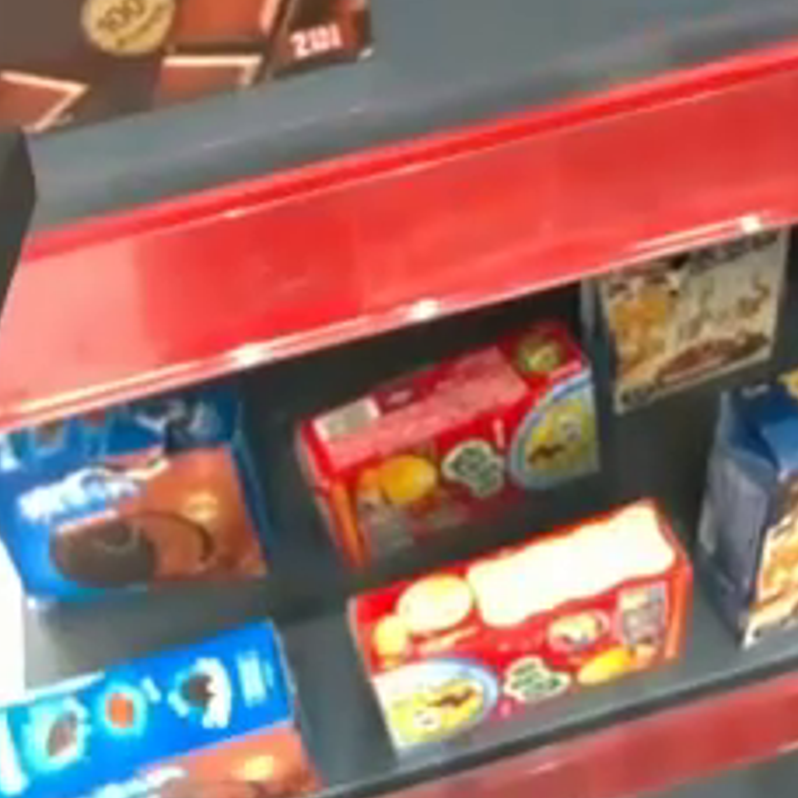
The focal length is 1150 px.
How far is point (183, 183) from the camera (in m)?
0.223
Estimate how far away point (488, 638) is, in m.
0.458
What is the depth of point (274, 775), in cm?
46.2
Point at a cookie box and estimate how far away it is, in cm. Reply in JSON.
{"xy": [544, 617], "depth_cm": 45.9}
